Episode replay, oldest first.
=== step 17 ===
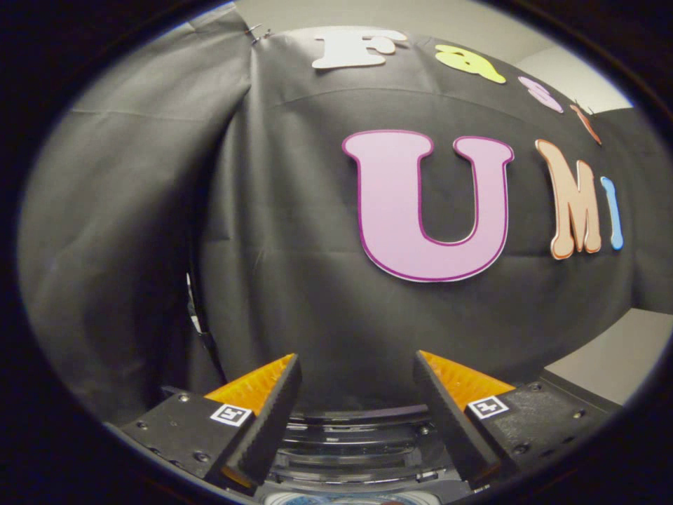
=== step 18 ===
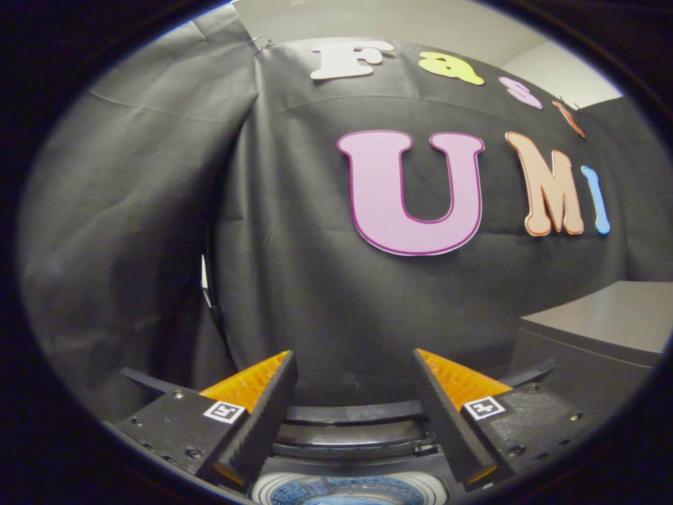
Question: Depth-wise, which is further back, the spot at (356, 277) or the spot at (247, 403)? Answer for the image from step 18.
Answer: Of the spot at (356, 277) and the spot at (247, 403), the one sitting further away is the spot at (356, 277).

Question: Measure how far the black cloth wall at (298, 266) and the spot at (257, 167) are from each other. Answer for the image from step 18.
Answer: The spot at (257, 167) lies at a distance from the black cloth wall at (298, 266) of about 22.0 cm.

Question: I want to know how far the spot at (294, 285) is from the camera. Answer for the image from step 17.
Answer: The distance between the camera and the spot at (294, 285) comes out to 38.9 cm.

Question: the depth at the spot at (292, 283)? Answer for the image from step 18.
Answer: Seen from the camera, the spot at (292, 283) lies at a depth of 36.1 cm.

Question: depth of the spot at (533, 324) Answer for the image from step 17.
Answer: The spot at (533, 324) appears at a camera distance of 33.1 cm.

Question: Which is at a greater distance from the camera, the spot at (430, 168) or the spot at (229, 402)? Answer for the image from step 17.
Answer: Measured from the camera, the farther of the spot at (430, 168) and the spot at (229, 402) is the spot at (430, 168).

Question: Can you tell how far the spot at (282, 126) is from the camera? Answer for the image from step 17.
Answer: The spot at (282, 126) lies at roughly 38.3 cm from the camera.

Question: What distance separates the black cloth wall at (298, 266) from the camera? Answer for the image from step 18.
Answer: The range from the camera to the black cloth wall at (298, 266) is 36.1 cm.

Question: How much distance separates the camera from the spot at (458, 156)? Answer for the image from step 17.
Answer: The spot at (458, 156) sits 33.9 cm from the camera.

